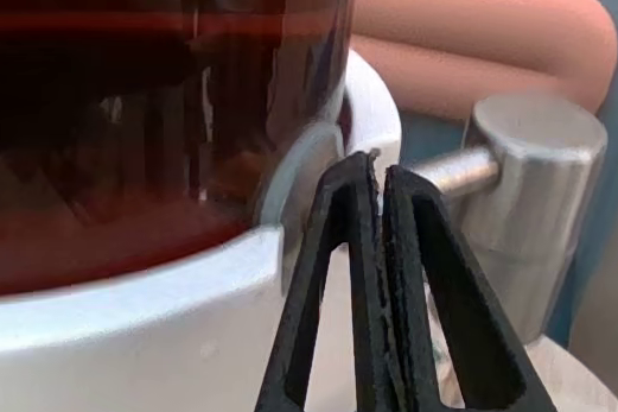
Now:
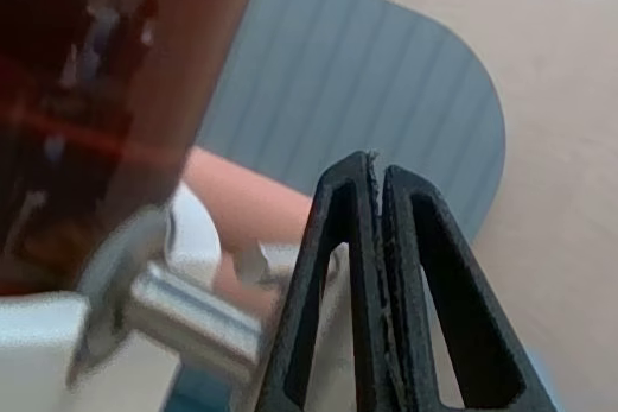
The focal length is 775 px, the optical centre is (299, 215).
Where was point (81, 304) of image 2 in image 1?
[272, 234]
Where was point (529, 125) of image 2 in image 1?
out of view
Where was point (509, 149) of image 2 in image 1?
out of view
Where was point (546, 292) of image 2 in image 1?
out of view
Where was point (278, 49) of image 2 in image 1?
out of view
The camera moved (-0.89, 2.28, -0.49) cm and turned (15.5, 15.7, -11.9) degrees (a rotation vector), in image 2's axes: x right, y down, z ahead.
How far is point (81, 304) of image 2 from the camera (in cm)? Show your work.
In image 1: (272, 234)
Lens distortion: small
With the camera's turn undone = (272, 234) rotated by (-15.5, -15.7, 11.9) degrees = (19, 427)
Parallax in y = 427 - 304 = 123 px
Pixels from centre = 427 - 215 = 212 px
Depth = (focal length * move down - pixels from centre * move ahead) / parallax = (775 * 2.28 - 212 * (-0.49)) / 123 = (1767 - (-103.88)) / 123 = 1870.88 / 123 = 15.2 cm
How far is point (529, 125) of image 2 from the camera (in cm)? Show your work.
In image 1: out of view, so can't triangulate
Estimated depth ~ 104.9 cm
